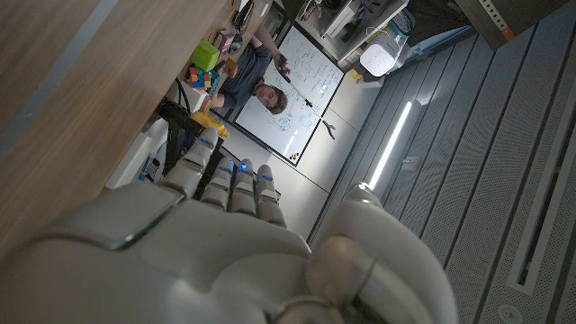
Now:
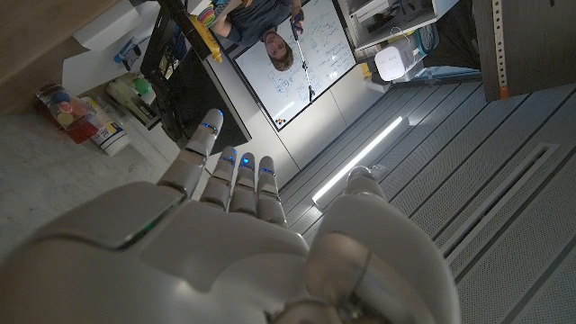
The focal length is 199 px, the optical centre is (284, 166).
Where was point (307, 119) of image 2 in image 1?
[317, 143]
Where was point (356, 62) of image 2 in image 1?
[344, 72]
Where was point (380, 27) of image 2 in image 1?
[353, 33]
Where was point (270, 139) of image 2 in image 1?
[290, 177]
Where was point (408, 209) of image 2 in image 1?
[463, 194]
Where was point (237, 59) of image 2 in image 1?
[237, 120]
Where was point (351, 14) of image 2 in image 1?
[322, 35]
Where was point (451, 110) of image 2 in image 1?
[458, 73]
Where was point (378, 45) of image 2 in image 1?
[358, 49]
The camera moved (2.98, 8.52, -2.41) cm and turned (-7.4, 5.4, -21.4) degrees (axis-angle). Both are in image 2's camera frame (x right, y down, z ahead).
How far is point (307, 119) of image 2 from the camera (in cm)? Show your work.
Same point in image 1: (317, 143)
Lens distortion: small
Without the rotation = (317, 143) rotated by (7.4, -5.4, 21.4) degrees = (310, 128)
Shift in y = 128 − 119 = 9 px, too small to triangulate
Estimated depth ≈ 236.6 cm
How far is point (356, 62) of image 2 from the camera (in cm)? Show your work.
Same point in image 1: (344, 72)
Lens distortion: small, but non-square pixels can throw off triangulation
Estimated depth ≈ 221.8 cm
